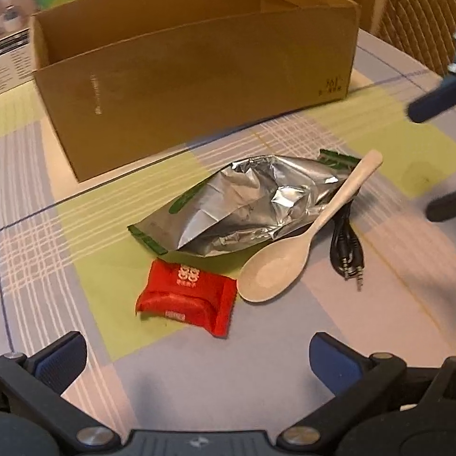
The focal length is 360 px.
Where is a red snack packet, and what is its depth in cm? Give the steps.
Location: (187, 302)
Endpoints: (145, 285), (232, 310)
Apparent size = √((232 − 145)² + (310 − 285)²) = 91 px
Physical size ≈ 6.1 cm
Depth = focal length × physical size ÷ apparent size = 360 × 6.1 ÷ 91 = 24.1 cm
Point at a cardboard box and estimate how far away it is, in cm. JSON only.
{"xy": [196, 87], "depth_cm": 29.3}
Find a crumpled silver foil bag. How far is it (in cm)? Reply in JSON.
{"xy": [244, 209], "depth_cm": 24.5}
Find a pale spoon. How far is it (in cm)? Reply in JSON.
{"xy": [293, 244], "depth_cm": 25.6}
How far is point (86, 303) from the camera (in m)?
0.253
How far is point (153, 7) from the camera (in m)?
0.385
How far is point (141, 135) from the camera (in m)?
0.310
